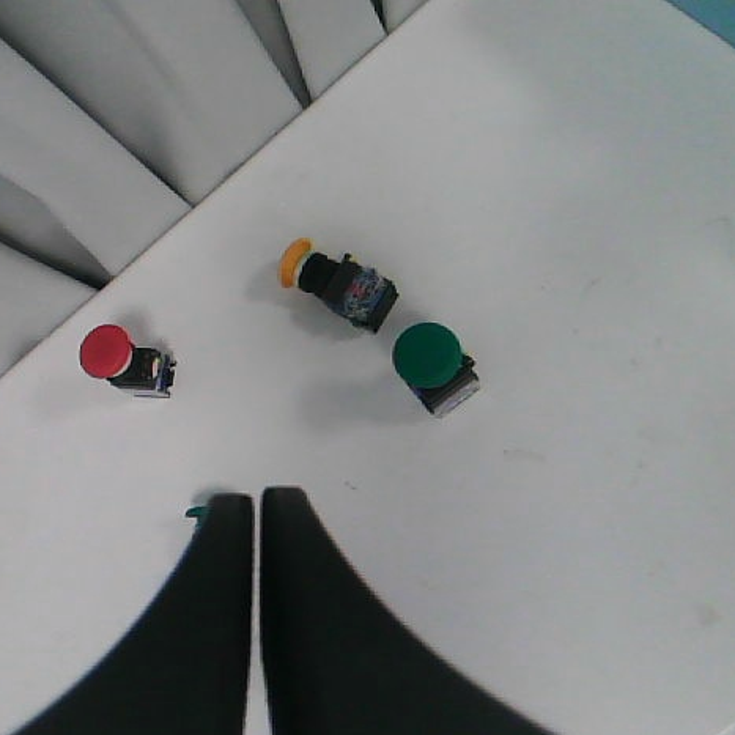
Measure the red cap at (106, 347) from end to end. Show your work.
True span: about 3.7 cm
Endpoints: (106, 325), (106, 378)
Apparent span = 378 - 325 = 53 px
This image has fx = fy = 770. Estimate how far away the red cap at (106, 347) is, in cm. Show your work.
Depth = focal length * true span / apparent span = 770 * 3.7 / 53 = 53.8 cm
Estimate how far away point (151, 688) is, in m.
0.067
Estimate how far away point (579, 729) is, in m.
0.422
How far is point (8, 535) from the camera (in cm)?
60.0
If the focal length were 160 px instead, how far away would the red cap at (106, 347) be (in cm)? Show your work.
Depth = focal length * true span / apparent span = 160 * 3.7 / 53 = 11.2 cm
